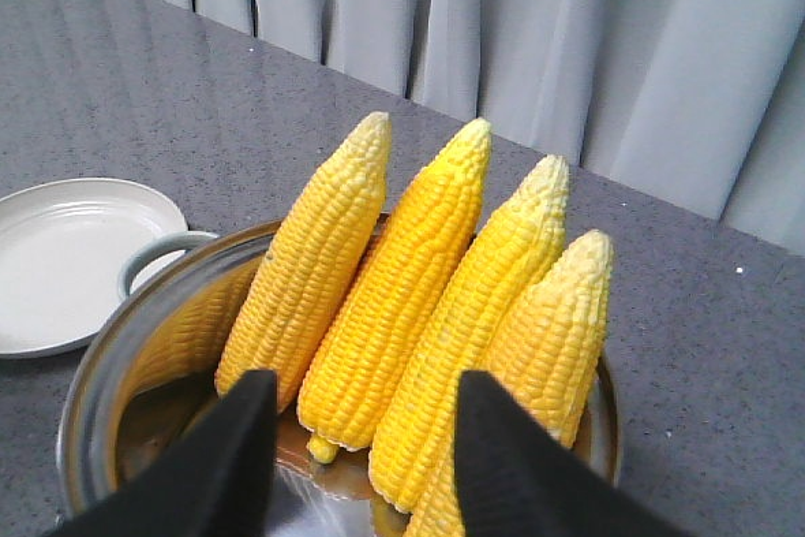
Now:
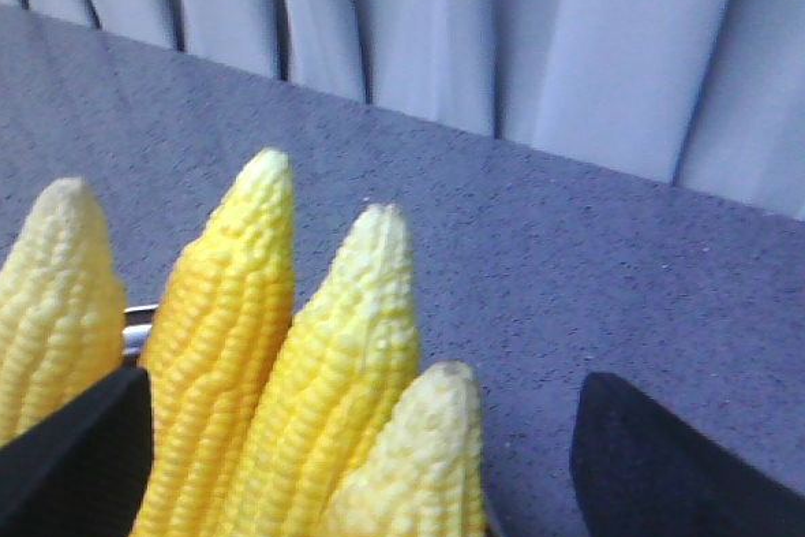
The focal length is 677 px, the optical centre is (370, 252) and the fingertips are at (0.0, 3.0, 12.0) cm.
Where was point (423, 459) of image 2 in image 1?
[583, 271]
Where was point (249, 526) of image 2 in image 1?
[454, 321]
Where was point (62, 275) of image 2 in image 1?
[369, 164]
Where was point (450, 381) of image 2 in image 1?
[601, 237]
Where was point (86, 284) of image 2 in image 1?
[377, 174]
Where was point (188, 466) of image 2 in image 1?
[412, 292]
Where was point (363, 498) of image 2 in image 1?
[546, 289]
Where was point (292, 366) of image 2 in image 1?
[493, 236]
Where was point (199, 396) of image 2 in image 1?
[426, 252]
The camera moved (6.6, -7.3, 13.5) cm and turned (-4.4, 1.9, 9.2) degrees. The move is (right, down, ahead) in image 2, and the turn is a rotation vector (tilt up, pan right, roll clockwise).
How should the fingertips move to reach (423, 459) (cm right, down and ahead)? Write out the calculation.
Same point in image 1: (583, 271)
Lens distortion: small
With the camera's turn undone = (583, 271) rotated by (4.4, -1.9, -9.2) degrees = (555, 187)
Parallax in y = 187 - 459 = -272 px
Pixels from centre = 187 - 252 = -65 px
Depth = (focal length * move down - pixels from centre * move ahead) / parallax = (677 * (-7.3) - (-65) * 13.5) / (-272) = (-4942.1 - (-877.5)) / (-272) = -4064.6 / (-272) = 14.9 cm
Right of the camera = (x - centre x) * depth / focal length = (423 - 370) * 14.9 / 677 = 1.2 cm
Down from the camera = (y - centre y) * depth / focal length = (459 - 252) * 14.9 / 677 = 4.6 cm
Offset = (right, down, depth) - fingertips = (1.2, 4.6, 14.9) - (0.0, 3.0, 12.0) = (1.2, 1.6, 2.9) cm
Between the fingers? no
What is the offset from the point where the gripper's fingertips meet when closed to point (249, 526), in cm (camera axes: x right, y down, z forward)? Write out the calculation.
Same point in image 1: (454, 321)
Lens distortion: small
With the camera's turn undone = (454, 321) rotated by (4.4, -1.9, -9.2) degrees = (437, 256)
Parallax in y = 256 - 526 = -270 px
Pixels from centre = 256 - 252 = 4 px
Depth = (focal length * move down - pixels from centre * move ahead) / parallax = (677 * (-7.3) - 4 * 13.5) / (-270) = (-4942.1 - 54) / (-270) = -4996.1 / (-270) = 18.5 cm
Right of the camera = (x - centre x) * depth / focal length = (249 - 370) * 18.5 / 677 = -3.3 cm
Down from the camera = (y - centre y) * depth / focal length = (526 - 252) * 18.5 / 677 = 7.5 cm
Offset = (right, down, depth) - fingertips = (-3.3, 7.5, 18.5) - (0.0, 3.0, 12.0) = (-3.3, 4.5, 6.5) cm
Between the fingers? no
